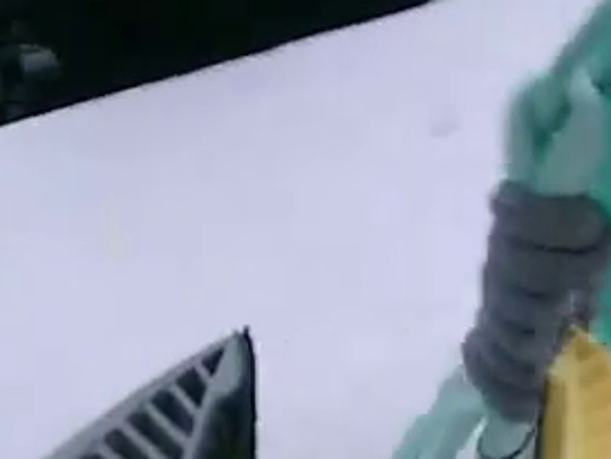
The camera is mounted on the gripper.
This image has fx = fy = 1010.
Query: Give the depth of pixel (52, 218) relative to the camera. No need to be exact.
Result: ~436 mm
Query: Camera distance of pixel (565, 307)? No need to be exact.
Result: ~131 mm
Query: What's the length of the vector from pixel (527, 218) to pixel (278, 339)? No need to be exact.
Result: ~231 mm
